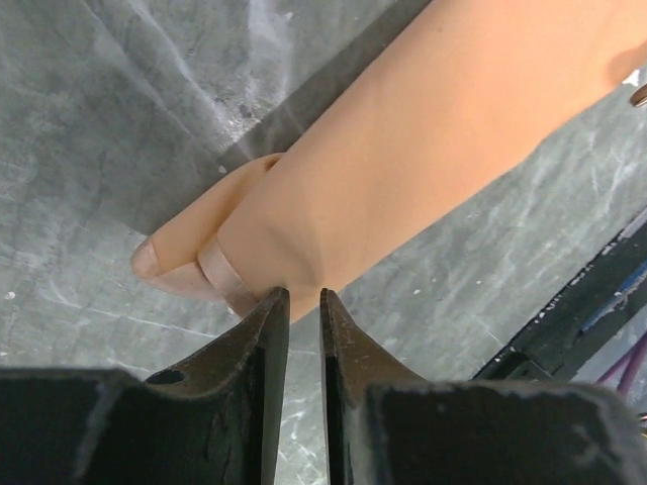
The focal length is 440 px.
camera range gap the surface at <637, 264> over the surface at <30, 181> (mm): 194
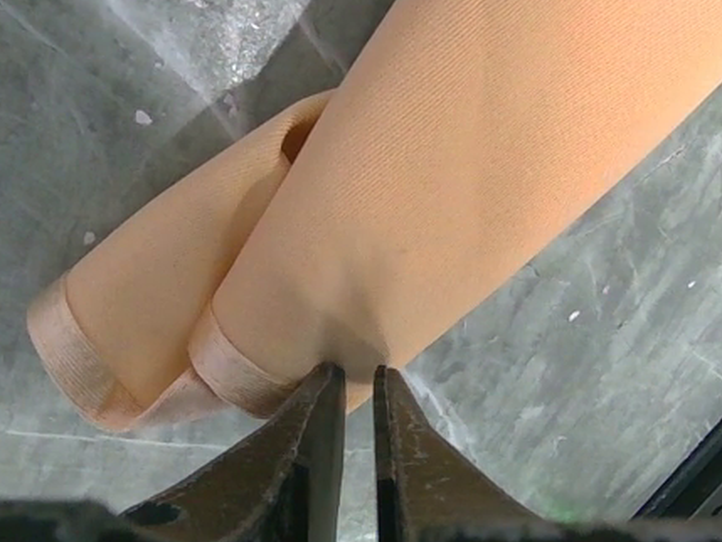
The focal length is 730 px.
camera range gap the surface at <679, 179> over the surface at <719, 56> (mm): 56
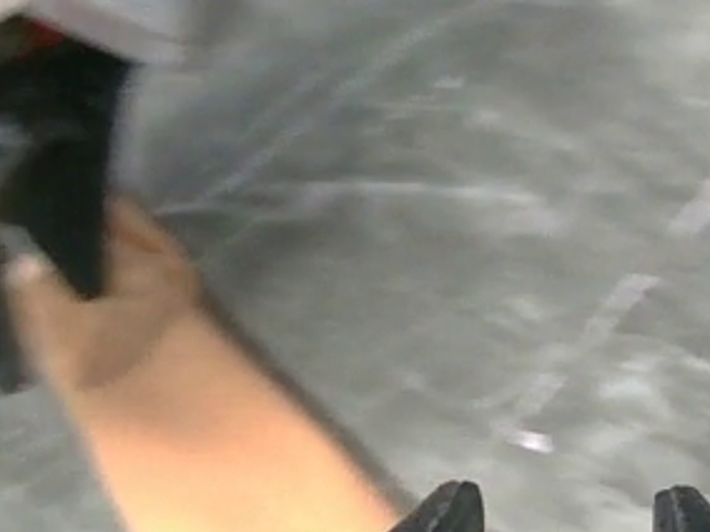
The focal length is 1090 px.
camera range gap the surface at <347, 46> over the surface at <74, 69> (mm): 55
